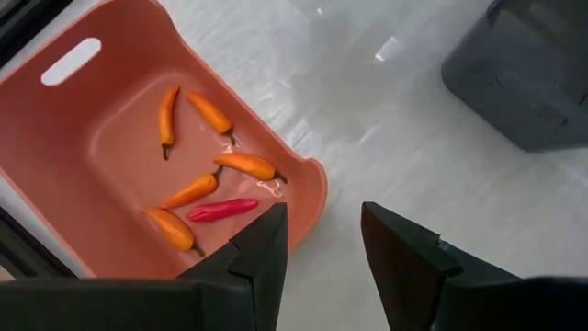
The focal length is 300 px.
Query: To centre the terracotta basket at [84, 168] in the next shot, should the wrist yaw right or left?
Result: left
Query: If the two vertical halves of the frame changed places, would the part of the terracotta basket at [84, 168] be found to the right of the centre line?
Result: yes
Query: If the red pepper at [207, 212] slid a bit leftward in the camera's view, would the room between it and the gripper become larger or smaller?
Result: larger
